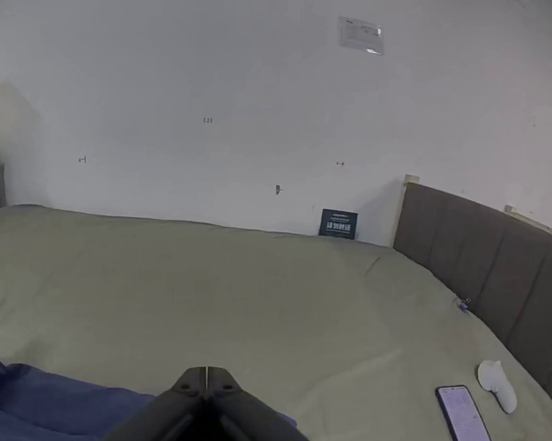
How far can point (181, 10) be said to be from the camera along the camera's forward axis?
1.023 metres

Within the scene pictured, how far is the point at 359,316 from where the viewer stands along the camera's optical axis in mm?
614

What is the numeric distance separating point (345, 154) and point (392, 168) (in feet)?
0.806

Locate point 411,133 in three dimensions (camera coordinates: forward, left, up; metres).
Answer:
(1.236, -0.668, 0.421)

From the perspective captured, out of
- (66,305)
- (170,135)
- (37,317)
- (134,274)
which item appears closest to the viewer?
(37,317)

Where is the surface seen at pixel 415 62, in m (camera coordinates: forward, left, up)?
(1.152, -0.720, 0.767)

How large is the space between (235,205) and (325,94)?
2.144 feet

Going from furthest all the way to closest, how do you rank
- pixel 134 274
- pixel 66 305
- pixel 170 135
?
pixel 170 135, pixel 134 274, pixel 66 305

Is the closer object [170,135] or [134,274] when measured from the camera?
[134,274]

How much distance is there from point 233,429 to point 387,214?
1.379m

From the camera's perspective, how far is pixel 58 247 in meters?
0.696

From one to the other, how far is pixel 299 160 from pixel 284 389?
101.1 cm

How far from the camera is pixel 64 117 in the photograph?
107.9cm

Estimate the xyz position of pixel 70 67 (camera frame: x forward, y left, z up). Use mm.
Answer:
(1019, 978, 835)

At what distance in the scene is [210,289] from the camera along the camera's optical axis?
25.19 inches

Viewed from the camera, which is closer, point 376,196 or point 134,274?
point 134,274

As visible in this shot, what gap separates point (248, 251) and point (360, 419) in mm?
673

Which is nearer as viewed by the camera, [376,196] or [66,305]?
[66,305]

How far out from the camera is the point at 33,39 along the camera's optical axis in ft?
3.045

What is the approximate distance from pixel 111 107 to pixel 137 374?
4.042ft

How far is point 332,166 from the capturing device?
4.115 ft

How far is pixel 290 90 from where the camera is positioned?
3.811 ft

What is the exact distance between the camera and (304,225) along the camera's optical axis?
1.306 metres
